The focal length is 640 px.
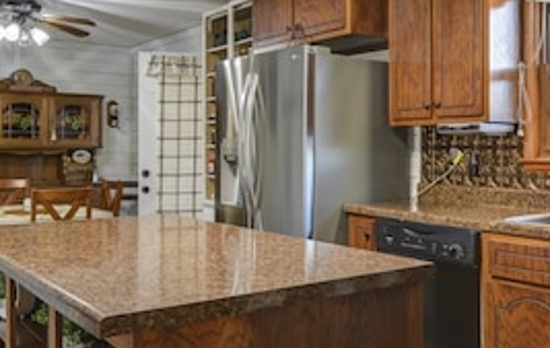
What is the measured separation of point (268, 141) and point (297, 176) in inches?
12.5

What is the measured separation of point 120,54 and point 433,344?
483cm

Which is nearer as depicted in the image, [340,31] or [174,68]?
[340,31]

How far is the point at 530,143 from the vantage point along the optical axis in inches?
124

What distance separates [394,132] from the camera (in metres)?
3.57

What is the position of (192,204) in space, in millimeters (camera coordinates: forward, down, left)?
(5330, 263, 707)

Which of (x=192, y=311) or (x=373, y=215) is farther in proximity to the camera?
(x=373, y=215)

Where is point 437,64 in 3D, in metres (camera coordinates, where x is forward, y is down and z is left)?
(3.18, -0.53, -0.78)

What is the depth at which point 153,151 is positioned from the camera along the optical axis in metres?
5.13

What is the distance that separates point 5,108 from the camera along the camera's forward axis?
5725 millimetres

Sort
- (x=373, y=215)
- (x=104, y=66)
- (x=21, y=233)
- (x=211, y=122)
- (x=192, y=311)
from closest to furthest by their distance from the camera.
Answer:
(x=192, y=311) → (x=21, y=233) → (x=373, y=215) → (x=211, y=122) → (x=104, y=66)

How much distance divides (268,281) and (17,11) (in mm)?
3402

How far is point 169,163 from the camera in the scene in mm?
5199

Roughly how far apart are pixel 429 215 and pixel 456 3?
104 cm

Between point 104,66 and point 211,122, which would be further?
point 104,66

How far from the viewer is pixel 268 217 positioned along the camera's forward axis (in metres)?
3.49

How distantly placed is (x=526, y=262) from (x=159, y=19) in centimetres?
374

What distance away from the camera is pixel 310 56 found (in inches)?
128

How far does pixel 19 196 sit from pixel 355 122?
2.88 metres

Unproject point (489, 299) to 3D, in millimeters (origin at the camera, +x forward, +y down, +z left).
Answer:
(2651, 513, -863)

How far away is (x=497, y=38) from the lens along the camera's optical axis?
305cm

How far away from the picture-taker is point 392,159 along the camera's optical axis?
3.56 meters

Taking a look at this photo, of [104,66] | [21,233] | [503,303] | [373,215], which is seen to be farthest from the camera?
[104,66]
